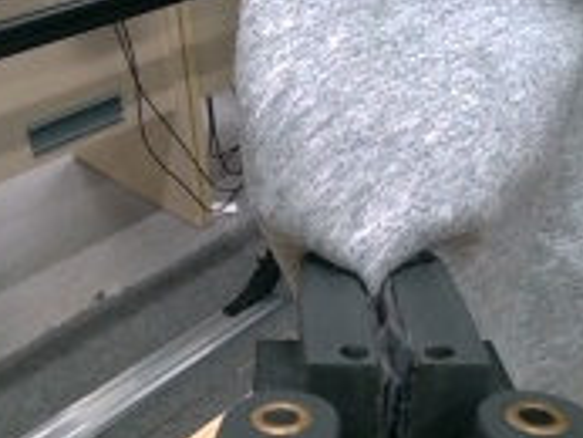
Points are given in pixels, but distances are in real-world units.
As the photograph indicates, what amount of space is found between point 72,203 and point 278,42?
6.107 ft

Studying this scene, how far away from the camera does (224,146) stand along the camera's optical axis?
208.7 centimetres

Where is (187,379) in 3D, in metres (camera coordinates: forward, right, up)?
(1.379, -0.199, -0.306)

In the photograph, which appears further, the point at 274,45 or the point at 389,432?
the point at 274,45

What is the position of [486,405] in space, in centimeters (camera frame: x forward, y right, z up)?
(7.4, 2.0, -1.9)

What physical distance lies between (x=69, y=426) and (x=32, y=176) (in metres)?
0.941

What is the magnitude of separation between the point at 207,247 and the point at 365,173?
1.632m

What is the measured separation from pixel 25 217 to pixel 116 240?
27.3 cm

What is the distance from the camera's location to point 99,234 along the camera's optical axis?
1.793 m

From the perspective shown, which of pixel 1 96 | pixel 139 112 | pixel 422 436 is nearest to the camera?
pixel 422 436

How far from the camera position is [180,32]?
5.137ft

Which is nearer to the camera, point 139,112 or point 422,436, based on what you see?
point 422,436

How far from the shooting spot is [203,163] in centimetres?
174.6

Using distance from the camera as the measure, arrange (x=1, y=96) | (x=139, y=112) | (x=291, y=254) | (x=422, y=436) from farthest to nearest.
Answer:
(x=139, y=112)
(x=1, y=96)
(x=291, y=254)
(x=422, y=436)

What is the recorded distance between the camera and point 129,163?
74.08 inches

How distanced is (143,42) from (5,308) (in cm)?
63.7

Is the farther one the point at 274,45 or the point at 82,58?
the point at 82,58

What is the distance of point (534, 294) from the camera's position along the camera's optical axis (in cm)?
16.6

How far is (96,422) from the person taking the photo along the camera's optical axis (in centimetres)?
129.0

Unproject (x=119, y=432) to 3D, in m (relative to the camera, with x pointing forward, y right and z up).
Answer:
(1.277, -0.305, -0.380)

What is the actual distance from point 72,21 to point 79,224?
910 millimetres

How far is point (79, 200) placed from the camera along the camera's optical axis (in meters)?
1.922

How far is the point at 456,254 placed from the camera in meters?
0.132
